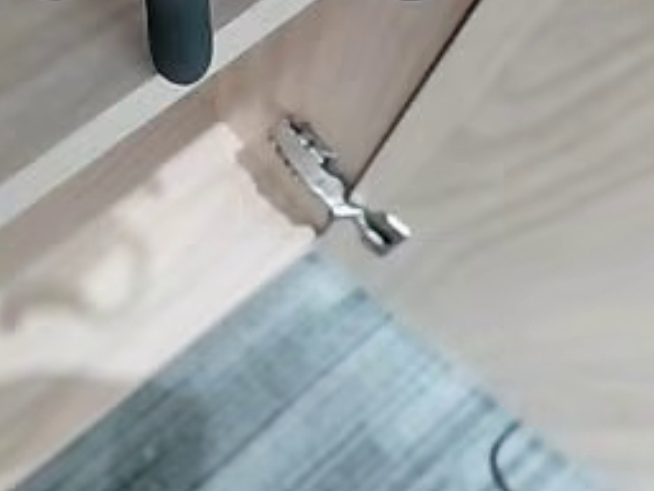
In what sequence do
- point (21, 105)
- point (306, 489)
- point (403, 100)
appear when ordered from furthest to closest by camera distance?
point (306, 489) > point (403, 100) > point (21, 105)

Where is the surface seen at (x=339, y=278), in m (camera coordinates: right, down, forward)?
(0.008, 0.024, 0.642)

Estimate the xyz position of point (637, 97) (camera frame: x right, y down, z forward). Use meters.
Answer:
(0.103, -0.052, 0.301)

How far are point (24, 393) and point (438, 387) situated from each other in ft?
1.031

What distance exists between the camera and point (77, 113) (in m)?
0.146

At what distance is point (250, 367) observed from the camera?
0.608 m

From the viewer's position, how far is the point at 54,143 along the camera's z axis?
0.143 m

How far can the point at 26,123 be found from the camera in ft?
0.468

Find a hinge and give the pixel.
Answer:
(332, 189)

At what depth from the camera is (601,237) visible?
37.6 cm

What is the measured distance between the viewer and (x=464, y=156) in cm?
38.4

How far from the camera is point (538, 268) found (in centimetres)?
42.5

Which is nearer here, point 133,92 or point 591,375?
point 133,92

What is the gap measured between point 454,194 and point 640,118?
0.385 ft

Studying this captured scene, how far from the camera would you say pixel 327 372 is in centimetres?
62.7

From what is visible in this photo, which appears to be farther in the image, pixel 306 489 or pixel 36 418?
pixel 306 489

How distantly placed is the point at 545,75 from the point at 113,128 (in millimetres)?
204

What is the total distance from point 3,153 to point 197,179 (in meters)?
0.402
